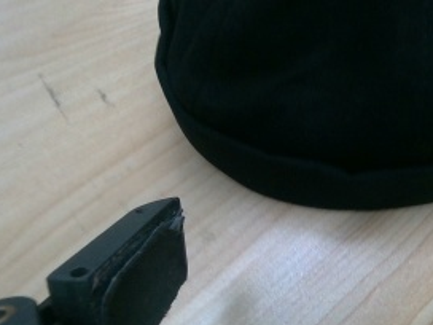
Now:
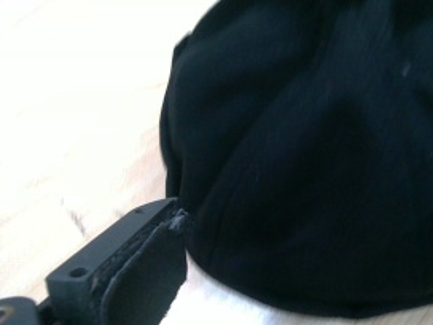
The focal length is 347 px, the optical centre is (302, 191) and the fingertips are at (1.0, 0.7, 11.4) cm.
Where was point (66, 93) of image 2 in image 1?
out of view
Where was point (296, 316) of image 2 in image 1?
[284, 204]
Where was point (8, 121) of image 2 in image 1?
out of view
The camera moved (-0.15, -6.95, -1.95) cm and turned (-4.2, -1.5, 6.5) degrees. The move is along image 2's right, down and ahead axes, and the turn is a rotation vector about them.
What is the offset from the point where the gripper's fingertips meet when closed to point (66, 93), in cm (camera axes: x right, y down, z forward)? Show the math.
Match in image 1: out of view, so can't triangulate
Depth by eye ≈ 24.8 cm
Right of the camera ≈ -17.1 cm
Down from the camera ≈ -7.1 cm
Offset = (right, down, depth) - fingertips = (-17.1, -7.1, 24.8) - (1.0, 0.7, 11.4) = (-18.1, -7.8, 13.4) cm
Between the fingers? no
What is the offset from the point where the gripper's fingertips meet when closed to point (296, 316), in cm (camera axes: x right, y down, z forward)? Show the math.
Match in image 1: (284, 204)
Lens distortion: small
With the camera's turn undone = (284, 204) rotated by (4.2, 1.5, -6.5) degrees = (293, 180)
Disparity in y = 180 - 316 = -136 px
Pixels from centre = 180 - 191 = -11 px
Depth = (focal length · move down - pixels from centre · move ahead) / disparity = (347 · (-6.95) - (-11) · (-1.95)) / (-136) = (-2411.65 - 21.45) / (-136) = -2433.1 / (-136) = 17.9 cm
Right of the camera = (x - centre x) · depth / focal length = (296 - 302) · 17.9 / 347 = -0.3 cm
Down from the camera = (y - centre y) · depth / focal length = (316 - 191) · 17.9 / 347 = 6.4 cm
Offset = (right, down, depth) - fingertips = (-0.3, 6.4, 17.9) - (1.0, 0.7, 11.4) = (-1.3, 5.7, 6.5) cm
Between the fingers? no
